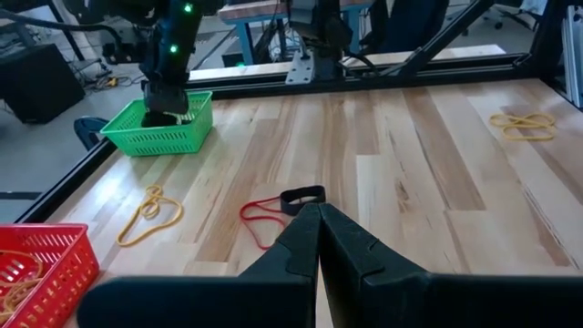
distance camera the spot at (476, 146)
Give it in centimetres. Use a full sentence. The distance from the camera to the spot at (476, 146) is 38.7 centimetres.
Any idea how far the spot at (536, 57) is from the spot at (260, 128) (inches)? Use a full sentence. In the real scene, the spot at (536, 57) and the spot at (260, 128) are separated by 18.7 inches, point to point.
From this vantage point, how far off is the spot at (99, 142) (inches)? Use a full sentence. Seen from the camera, the spot at (99, 142) lies at a depth of 19.6 inches.
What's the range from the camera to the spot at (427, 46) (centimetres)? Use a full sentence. The distance from the camera to the spot at (427, 46) is 50.5 centimetres.
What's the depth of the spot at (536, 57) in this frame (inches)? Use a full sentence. The spot at (536, 57) appears at a camera distance of 19.2 inches.
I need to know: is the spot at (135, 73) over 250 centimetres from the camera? yes
